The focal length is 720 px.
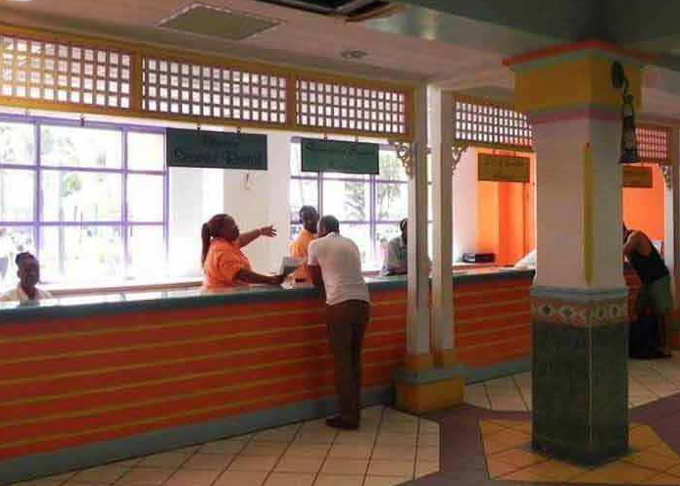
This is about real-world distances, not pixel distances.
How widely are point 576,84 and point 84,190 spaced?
21.1 feet

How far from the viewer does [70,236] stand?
870cm

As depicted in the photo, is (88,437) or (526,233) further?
(526,233)

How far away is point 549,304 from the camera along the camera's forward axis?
446cm

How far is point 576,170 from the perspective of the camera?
14.1 feet

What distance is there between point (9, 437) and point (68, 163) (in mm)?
5277

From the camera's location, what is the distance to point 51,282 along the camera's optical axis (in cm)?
825

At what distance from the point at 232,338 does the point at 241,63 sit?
6.14 feet

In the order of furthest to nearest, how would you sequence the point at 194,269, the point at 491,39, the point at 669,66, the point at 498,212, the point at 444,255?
1. the point at 498,212
2. the point at 194,269
3. the point at 444,255
4. the point at 669,66
5. the point at 491,39

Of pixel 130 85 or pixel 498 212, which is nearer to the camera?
pixel 130 85

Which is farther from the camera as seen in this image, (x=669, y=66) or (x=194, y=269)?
(x=194, y=269)

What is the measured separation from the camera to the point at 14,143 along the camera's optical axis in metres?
8.22

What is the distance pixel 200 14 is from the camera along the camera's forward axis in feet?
12.7

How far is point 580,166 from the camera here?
426cm

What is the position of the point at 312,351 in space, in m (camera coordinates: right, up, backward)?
(-0.21, -0.81, -5.36)

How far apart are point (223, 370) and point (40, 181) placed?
4.77 meters

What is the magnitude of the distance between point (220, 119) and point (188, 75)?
34 centimetres

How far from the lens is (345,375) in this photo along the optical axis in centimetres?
501

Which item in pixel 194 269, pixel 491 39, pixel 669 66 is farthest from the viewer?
pixel 194 269

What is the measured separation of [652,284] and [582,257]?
3.81 meters

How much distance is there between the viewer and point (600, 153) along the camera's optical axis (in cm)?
430

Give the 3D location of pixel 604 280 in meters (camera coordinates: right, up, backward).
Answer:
(1.59, -0.23, -4.35)

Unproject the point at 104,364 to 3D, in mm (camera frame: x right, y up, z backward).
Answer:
(-1447, -749, -4367)
